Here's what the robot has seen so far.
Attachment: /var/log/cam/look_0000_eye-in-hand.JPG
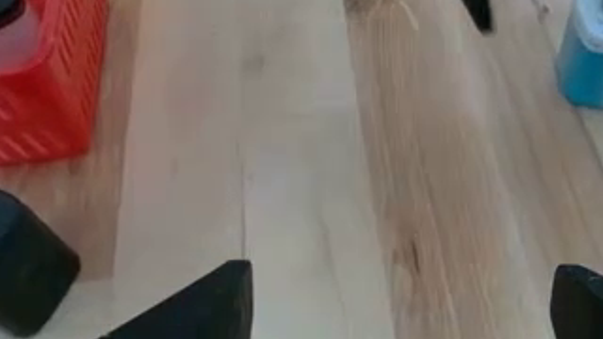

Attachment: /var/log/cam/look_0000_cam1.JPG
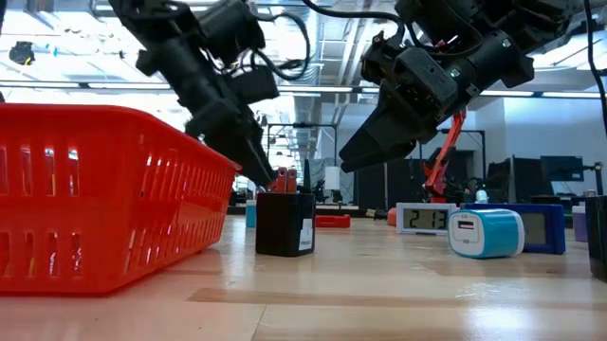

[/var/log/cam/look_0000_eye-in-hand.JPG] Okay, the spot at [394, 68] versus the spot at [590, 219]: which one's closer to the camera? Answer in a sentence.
The nearer one is the spot at [590, 219].
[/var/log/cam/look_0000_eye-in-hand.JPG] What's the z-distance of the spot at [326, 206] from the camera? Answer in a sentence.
The depth is 0.20 meters.
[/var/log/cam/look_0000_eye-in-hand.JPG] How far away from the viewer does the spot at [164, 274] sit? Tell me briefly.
0.20 meters, roughly.
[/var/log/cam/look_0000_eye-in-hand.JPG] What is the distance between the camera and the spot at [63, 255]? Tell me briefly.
Depth: 0.20 meters.
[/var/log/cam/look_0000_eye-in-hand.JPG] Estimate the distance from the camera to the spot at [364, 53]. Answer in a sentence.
The spot at [364, 53] sits about 0.24 meters away.
